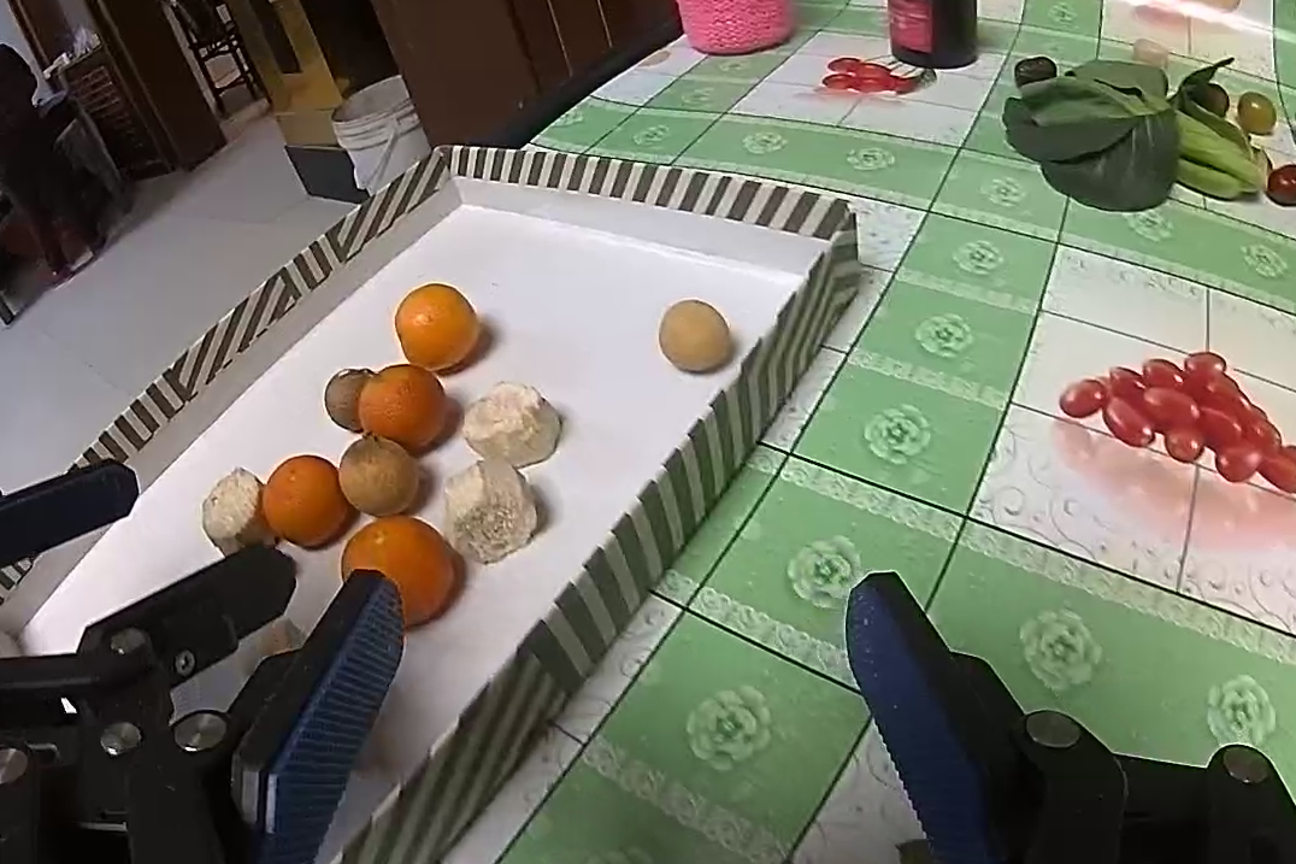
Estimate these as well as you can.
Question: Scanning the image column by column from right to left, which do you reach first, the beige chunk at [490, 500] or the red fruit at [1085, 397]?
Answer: the red fruit

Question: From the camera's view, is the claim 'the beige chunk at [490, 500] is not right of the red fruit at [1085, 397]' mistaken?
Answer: no

